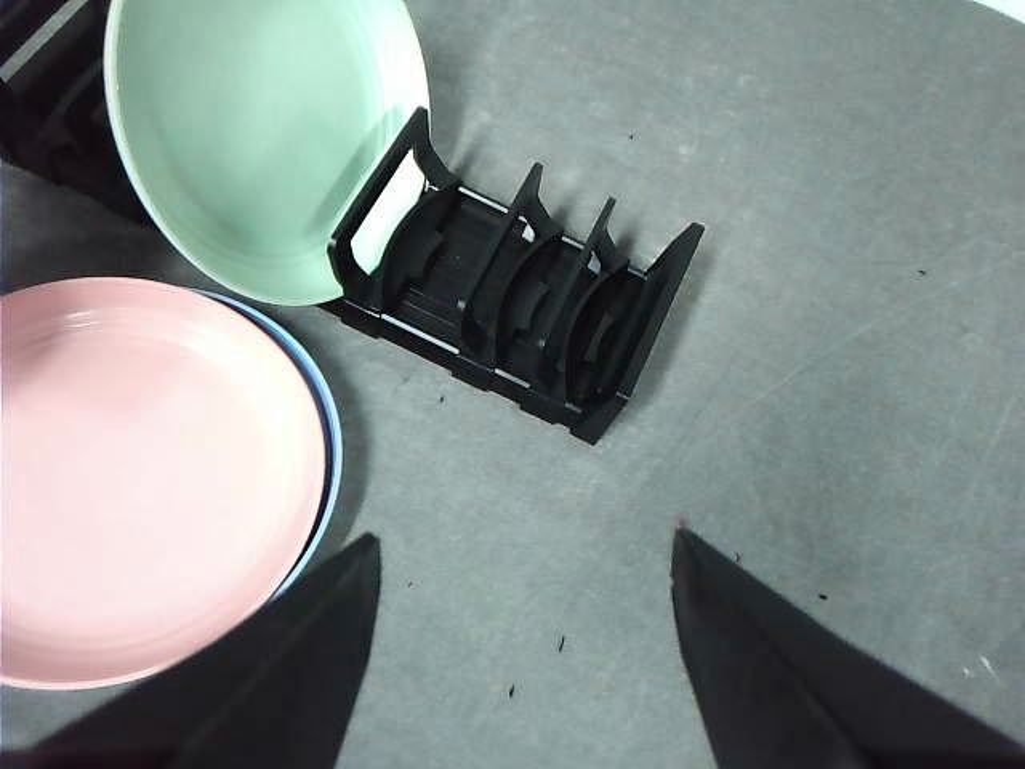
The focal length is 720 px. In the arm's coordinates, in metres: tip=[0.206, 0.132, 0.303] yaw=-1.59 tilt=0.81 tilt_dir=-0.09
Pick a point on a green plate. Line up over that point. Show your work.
Green plate: at (265, 135)
Spot straight below the gripper: (483, 664)
Error right in the picture: about -0.128 m
Error up in the picture: about 0.259 m
Picture right, in the arm's axes = (cos(yaw), sin(yaw)) = (cos(-1.59), sin(-1.59)) = (-0.019, -1.000)
Picture up, in the arm's axes = (-sin(yaw), cos(yaw)) = (1.000, -0.019)
Move = error right * picture right + error up * picture up = -0.128 * (-0.019, -1.000) + 0.259 * (1.000, -0.019) = (0.261, 0.123) m
Goal = tip + move = (0.206, 0.132) + (0.261, 0.123) = (0.467, 0.255) m
Length of the move = sqrt(0.261^2 + 0.123^2) = 0.289 m
Lined up already (within 0.02 m)? 0.289 >= 0.02, so no
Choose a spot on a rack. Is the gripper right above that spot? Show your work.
Rack: at (513, 295)
Spot straight below the gripper: (483, 664)
Error right in the picture: about 0.010 m
Error up in the picture: about 0.206 m
Picture right, in the arm's axes = (cos(yaw), sin(yaw)) = (cos(-1.59), sin(-1.59)) = (-0.019, -1.000)
Picture up, in the arm's axes = (-sin(yaw), cos(yaw)) = (1.000, -0.019)
Move = error right * picture right + error up * picture up = 0.010 * (-0.019, -1.000) + 0.206 * (1.000, -0.019) = (0.206, -0.014) m
Goal = tip + move = (0.206, 0.132) + (0.206, -0.014) = (0.412, 0.118) m
Length of the move = sqrt(0.206^2 + (-0.014)^2) = 0.206 m
Lined up (within 0.02 m)? 0.206 >= 0.02, so no
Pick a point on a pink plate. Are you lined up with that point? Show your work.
Pink plate: at (146, 471)
Spot straight below the gripper: (483, 664)
Error right in the picture: about -0.182 m
Error up in the picture: about 0.093 m
Picture right, in the arm's axes = (cos(yaw), sin(yaw)) = (cos(-1.59), sin(-1.59)) = (-0.019, -1.000)
Picture up, in the arm's axes = (-sin(yaw), cos(yaw)) = (1.000, -0.019)
Move = error right * picture right + error up * picture up = -0.182 * (-0.019, -1.000) + 0.093 * (1.000, -0.019) = (0.096, 0.180) m
Goal = tip + move = (0.206, 0.132) + (0.096, 0.180) = (0.302, 0.312) m
Length of the move = sqrt(0.096^2 + 0.180^2) = 0.204 m
Lined up (within 0.02 m)? 0.204 >= 0.02, so no
